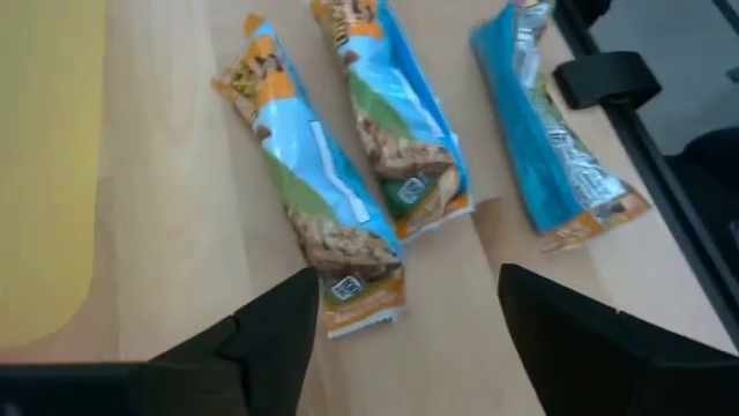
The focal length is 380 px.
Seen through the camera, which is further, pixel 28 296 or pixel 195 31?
pixel 195 31

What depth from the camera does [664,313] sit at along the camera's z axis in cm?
13.3

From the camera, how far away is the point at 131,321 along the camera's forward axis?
0.114m

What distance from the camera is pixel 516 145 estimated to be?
14.7 centimetres

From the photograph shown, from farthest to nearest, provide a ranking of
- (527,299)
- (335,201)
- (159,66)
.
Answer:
(159,66) → (335,201) → (527,299)

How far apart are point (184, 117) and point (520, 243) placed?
0.133 meters

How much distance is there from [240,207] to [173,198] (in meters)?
0.023

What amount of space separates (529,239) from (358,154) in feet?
0.233

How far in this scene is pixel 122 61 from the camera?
144 millimetres

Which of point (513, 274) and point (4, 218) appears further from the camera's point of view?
point (4, 218)

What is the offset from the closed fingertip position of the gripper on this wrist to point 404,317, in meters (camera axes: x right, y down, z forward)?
(0.001, 0.016, 0.014)

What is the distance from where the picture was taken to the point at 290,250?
0.127 metres

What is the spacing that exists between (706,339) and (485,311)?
81 millimetres

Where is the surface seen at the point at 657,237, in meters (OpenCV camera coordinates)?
(0.110, 0.010, 0.143)

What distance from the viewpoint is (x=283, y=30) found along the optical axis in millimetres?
157

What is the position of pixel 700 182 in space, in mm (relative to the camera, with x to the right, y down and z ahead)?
(138, -13, 156)

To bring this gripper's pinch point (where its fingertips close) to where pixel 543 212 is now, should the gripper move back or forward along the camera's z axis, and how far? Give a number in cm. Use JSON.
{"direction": "forward", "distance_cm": 3.1}

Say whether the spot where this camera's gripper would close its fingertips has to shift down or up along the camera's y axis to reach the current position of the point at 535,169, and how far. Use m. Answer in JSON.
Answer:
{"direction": "up", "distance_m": 0.035}

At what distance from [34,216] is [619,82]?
0.230m

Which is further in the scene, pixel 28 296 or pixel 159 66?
pixel 159 66

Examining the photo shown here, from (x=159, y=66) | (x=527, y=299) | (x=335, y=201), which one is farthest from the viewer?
(x=159, y=66)

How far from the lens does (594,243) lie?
5.51 inches

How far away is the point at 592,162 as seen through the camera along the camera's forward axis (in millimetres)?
139

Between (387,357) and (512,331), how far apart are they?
0.040m

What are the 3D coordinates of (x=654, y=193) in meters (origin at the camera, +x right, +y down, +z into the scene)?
(0.115, -0.008, 0.151)

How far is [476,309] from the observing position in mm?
127

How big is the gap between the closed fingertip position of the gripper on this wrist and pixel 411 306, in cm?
2.0
